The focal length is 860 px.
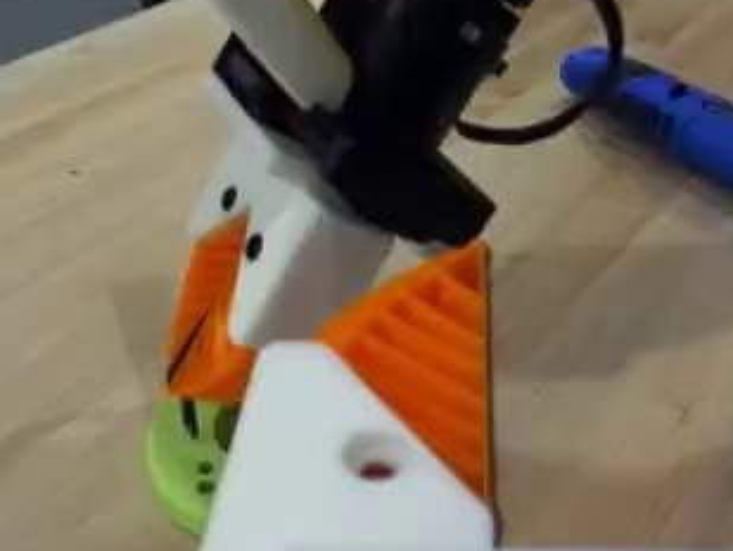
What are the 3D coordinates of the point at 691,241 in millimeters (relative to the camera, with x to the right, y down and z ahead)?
(179, -19, 457)

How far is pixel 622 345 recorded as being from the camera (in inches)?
15.75

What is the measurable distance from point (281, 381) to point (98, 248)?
331 mm

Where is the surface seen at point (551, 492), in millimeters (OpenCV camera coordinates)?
(74, 87, 340)

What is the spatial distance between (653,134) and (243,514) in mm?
432

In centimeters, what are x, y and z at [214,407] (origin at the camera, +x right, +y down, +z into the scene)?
(-5.7, 5.0, 34.3)

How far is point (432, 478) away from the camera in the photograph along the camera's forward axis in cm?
15.5

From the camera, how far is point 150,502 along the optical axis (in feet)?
1.153

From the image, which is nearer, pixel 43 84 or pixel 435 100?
pixel 435 100

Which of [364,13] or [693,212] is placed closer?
[364,13]

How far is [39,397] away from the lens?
399 millimetres

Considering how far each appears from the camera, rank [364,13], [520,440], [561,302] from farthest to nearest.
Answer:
[561,302] > [520,440] > [364,13]

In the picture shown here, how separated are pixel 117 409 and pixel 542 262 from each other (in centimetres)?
21.6

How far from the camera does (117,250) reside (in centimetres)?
47.8

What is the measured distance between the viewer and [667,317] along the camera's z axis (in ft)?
1.353

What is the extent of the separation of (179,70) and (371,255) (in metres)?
0.407

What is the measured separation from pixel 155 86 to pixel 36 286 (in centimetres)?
21.3

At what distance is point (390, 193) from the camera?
0.882ft

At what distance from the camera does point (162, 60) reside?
65.1 centimetres

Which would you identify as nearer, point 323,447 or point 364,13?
point 323,447

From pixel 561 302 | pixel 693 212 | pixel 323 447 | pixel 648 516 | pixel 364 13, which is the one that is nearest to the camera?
pixel 323 447

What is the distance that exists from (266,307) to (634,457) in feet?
0.565

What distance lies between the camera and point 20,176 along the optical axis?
1.765 feet
